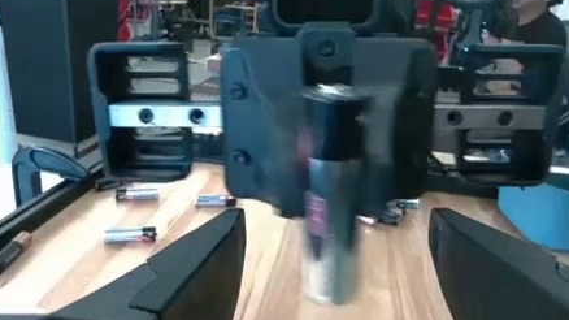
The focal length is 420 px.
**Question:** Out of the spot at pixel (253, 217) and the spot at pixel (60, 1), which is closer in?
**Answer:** spot at pixel (253, 217)

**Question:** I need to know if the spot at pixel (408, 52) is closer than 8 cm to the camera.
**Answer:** No

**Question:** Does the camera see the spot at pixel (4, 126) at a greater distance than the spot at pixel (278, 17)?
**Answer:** Yes

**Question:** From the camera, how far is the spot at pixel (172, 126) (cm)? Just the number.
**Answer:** 17.3

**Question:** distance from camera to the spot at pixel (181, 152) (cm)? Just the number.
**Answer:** 18.6

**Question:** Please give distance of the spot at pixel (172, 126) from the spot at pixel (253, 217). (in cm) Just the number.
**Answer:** 32.2

